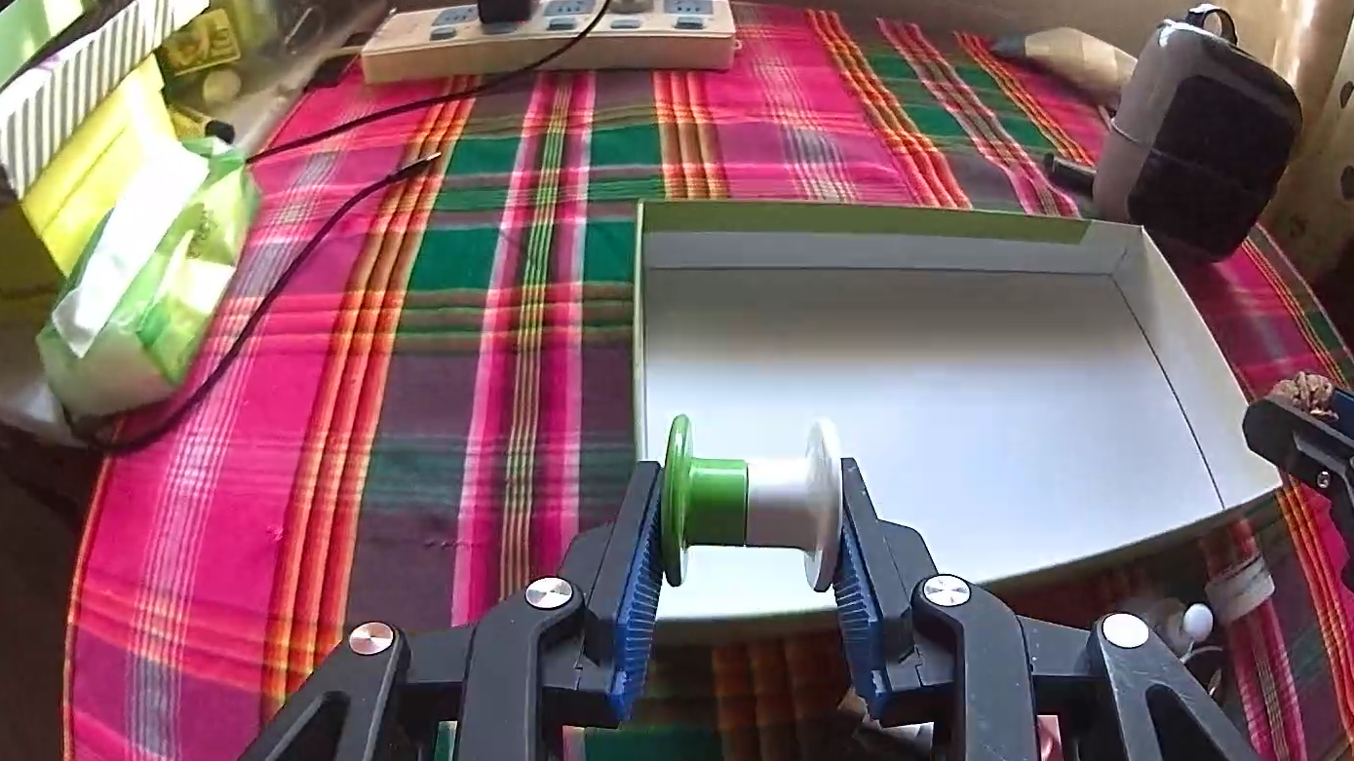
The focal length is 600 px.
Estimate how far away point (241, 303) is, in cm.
20.0
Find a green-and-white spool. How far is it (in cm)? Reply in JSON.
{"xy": [713, 499], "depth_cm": 10.1}
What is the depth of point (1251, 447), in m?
0.14
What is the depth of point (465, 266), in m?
0.23
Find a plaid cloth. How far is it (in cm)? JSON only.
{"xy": [414, 434], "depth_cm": 18.0}
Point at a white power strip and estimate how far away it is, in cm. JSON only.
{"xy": [691, 33], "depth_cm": 34.3}
